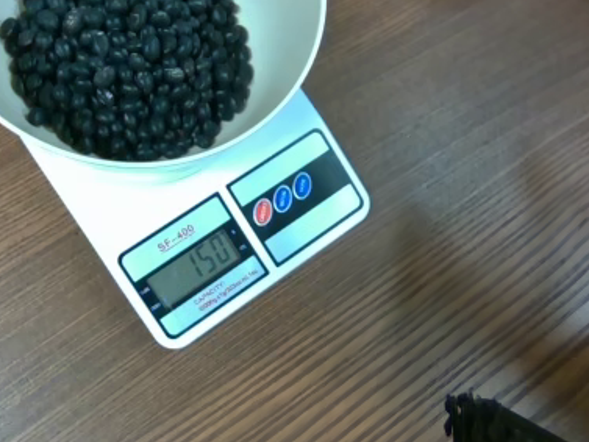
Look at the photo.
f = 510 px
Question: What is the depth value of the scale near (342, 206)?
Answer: Roughly 30.9 cm.

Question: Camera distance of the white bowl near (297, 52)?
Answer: Roughly 23.8 cm.

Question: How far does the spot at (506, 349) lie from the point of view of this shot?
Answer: Roughly 34.4 cm.

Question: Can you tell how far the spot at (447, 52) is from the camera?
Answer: Roughly 36.9 cm.

